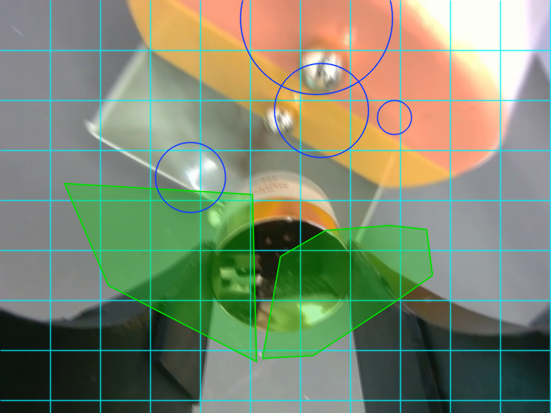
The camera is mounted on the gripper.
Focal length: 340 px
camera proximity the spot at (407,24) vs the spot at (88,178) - the spot at (407,24)
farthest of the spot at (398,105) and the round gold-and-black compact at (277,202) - the spot at (398,105)
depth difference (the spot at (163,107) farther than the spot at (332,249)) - 21cm
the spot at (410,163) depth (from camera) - 21cm
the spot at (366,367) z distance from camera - 11cm
